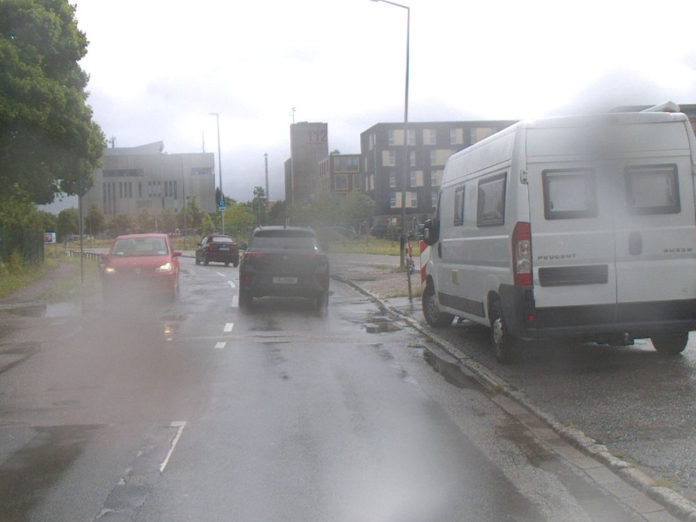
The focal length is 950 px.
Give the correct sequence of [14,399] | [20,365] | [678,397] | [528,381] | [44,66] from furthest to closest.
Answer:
[44,66] → [20,365] → [528,381] → [14,399] → [678,397]

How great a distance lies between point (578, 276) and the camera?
9718mm

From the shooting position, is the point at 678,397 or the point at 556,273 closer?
the point at 678,397

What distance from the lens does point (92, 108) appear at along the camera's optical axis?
39.7 m

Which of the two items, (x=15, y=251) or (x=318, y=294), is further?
(x=15, y=251)

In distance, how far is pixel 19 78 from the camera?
31.4 meters

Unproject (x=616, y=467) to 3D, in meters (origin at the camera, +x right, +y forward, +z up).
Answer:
(1.66, 6.04, -1.22)

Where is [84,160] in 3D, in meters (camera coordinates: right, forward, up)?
(-9.50, 33.85, 3.44)

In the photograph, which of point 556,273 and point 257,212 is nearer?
point 556,273

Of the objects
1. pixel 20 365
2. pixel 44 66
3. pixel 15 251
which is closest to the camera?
pixel 20 365

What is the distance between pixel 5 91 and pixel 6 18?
2.70 metres

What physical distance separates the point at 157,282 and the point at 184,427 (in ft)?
47.6

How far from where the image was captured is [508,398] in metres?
9.27

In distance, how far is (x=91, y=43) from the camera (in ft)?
116

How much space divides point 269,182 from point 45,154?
19.6 m

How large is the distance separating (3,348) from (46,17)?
2229cm

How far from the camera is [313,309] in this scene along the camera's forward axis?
17.8 metres

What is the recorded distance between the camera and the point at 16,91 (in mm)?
31336

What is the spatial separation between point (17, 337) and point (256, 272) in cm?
473

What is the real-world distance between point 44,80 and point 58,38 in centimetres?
179

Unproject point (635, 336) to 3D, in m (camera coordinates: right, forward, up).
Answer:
(3.10, 10.47, -0.77)

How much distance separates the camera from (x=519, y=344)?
10078 millimetres

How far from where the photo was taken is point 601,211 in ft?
31.3
